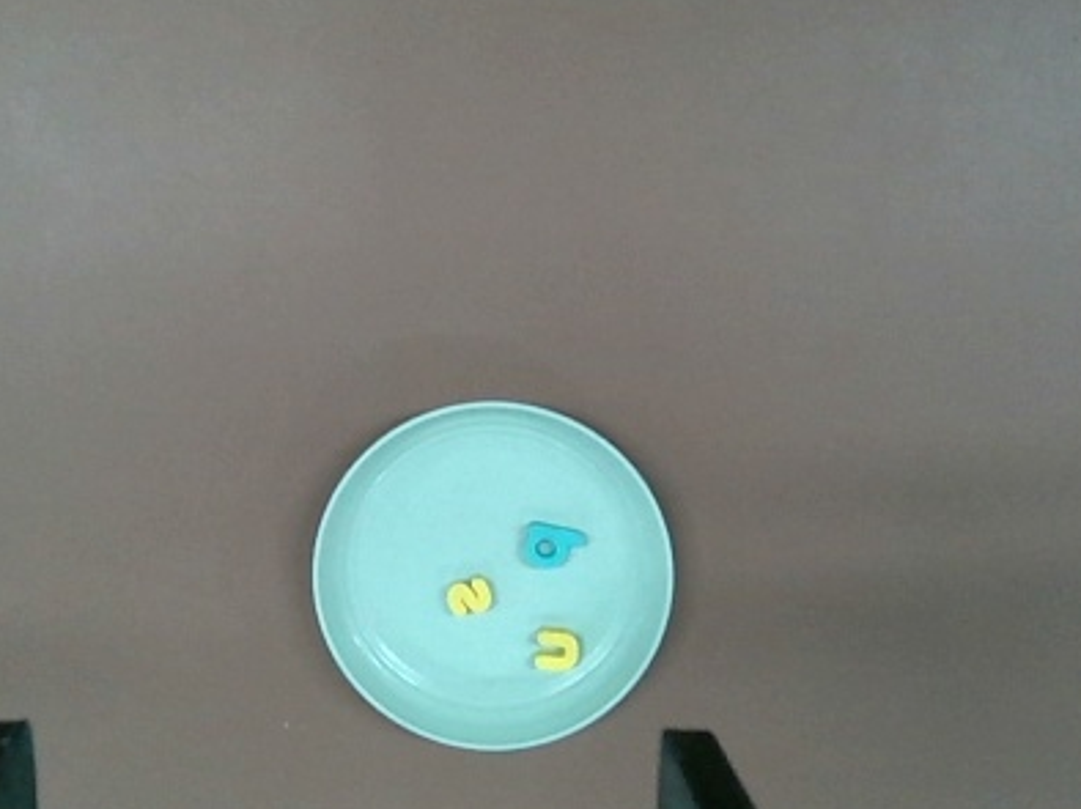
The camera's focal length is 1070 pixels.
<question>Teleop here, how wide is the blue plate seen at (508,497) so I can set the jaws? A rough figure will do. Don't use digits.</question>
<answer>twenty centimetres</answer>
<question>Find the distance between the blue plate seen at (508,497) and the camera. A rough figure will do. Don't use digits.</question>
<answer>sixty centimetres</answer>
